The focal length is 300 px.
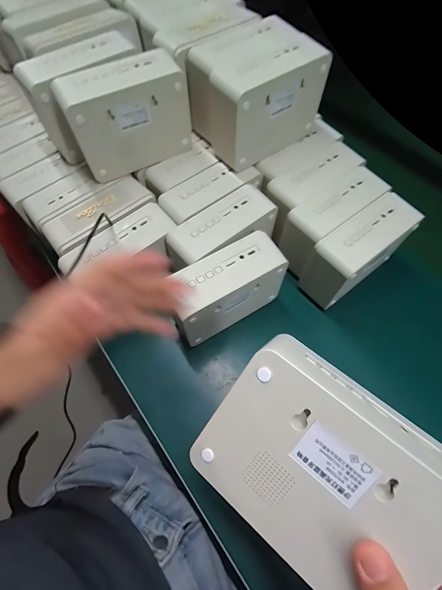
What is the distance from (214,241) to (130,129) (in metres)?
0.165

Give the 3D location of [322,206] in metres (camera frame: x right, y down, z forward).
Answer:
(0.124, -0.109, 0.365)

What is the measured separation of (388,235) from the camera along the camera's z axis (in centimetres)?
34.4

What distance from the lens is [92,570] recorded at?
253mm

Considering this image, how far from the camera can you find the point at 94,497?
35.8cm

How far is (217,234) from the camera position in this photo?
0.350 m

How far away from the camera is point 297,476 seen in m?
0.175

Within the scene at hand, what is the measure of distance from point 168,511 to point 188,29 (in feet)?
1.908

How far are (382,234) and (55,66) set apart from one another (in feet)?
1.351

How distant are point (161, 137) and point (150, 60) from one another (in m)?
0.076

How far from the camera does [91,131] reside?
32.8 cm

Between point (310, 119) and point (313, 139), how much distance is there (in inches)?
1.15

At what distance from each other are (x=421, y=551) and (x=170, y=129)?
1.426ft

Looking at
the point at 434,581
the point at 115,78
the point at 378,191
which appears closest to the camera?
the point at 434,581

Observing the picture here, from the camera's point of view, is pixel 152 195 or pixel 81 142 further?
pixel 152 195

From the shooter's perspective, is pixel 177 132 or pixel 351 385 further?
pixel 177 132

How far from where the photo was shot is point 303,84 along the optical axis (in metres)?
0.347

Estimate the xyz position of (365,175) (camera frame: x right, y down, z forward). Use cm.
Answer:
(18.8, -15.5, 38.6)

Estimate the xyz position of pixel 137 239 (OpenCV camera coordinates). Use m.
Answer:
(-0.098, -0.065, 0.351)

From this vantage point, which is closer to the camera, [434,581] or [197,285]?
[434,581]

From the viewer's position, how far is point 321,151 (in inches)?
16.16

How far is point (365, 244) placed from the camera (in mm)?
338

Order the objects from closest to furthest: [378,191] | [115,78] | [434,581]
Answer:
[434,581] < [115,78] < [378,191]
